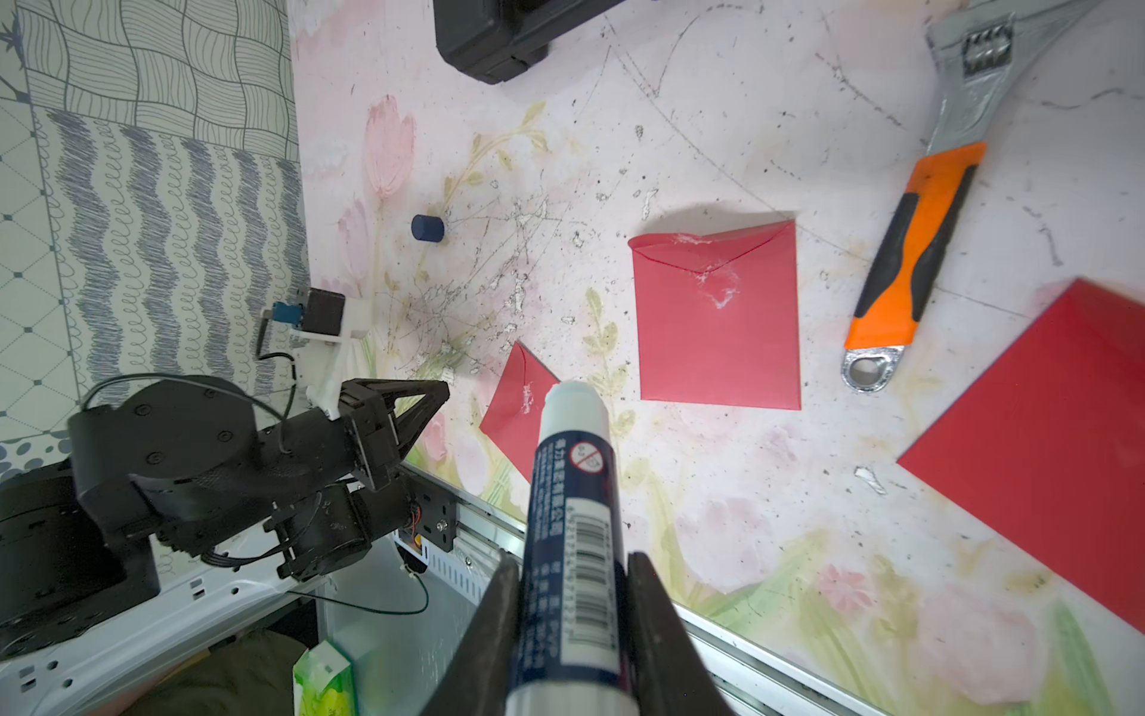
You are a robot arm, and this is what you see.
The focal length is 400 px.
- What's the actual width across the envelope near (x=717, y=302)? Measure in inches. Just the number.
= 4.2
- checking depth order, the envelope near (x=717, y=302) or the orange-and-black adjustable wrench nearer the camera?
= orange-and-black adjustable wrench
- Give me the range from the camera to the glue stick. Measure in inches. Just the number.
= 2.5
